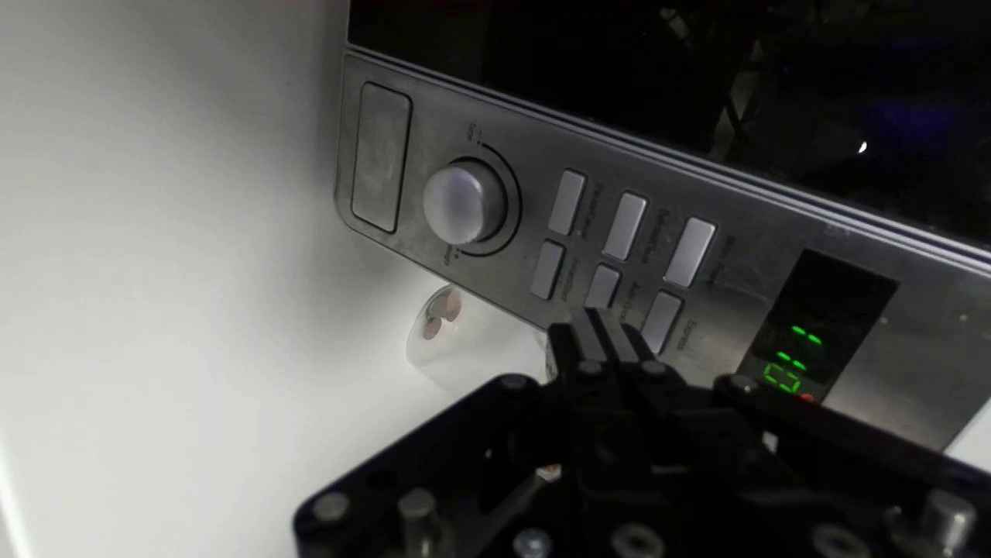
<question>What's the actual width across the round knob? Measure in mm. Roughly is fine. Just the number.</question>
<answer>31</answer>
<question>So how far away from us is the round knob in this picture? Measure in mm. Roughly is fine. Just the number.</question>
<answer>193</answer>
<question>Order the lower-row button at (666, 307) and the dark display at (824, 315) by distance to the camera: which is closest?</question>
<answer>dark display</answer>
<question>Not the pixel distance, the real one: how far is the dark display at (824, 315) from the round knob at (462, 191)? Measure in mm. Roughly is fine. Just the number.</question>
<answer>114</answer>
